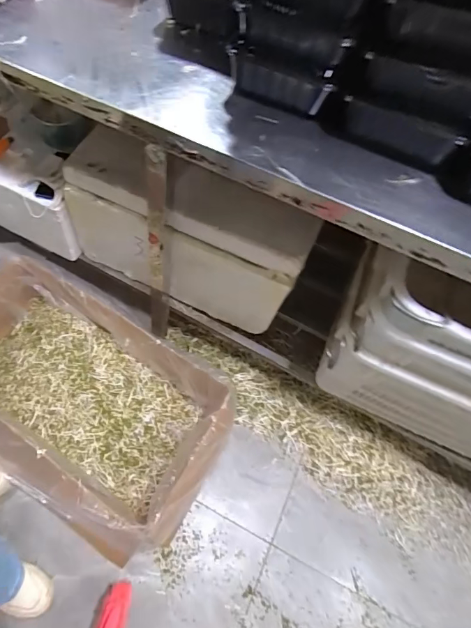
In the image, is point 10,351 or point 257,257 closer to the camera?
point 257,257

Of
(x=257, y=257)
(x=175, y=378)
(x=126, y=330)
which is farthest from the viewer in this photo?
(x=175, y=378)

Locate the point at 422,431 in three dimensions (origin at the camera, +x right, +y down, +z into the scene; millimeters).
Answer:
(419, 278, 1047)

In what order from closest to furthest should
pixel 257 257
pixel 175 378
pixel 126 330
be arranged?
pixel 257 257
pixel 126 330
pixel 175 378

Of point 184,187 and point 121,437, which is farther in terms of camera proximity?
point 121,437

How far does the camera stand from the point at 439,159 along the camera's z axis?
2.012 ft

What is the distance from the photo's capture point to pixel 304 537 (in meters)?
1.114

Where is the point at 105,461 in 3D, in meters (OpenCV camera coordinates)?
(-0.368, 0.406, 1.051)

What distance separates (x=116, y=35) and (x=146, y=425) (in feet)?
3.061

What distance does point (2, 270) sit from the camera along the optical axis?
1076 millimetres

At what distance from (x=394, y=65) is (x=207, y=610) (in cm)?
116.7

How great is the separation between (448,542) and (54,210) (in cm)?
134.6

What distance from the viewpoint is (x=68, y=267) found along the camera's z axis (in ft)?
3.911

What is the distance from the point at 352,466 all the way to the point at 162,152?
99.7 cm

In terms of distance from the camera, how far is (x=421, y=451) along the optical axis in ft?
4.148

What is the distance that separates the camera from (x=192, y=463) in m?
0.936

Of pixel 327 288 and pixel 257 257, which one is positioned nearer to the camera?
pixel 257 257

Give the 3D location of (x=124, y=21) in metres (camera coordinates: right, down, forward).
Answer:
(-0.213, -0.540, 0.713)

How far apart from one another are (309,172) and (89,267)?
0.805m

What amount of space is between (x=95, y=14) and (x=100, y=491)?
1.002m

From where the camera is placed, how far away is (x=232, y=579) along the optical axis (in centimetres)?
103.7

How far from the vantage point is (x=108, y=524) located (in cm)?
83.6

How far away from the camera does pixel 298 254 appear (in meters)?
0.850
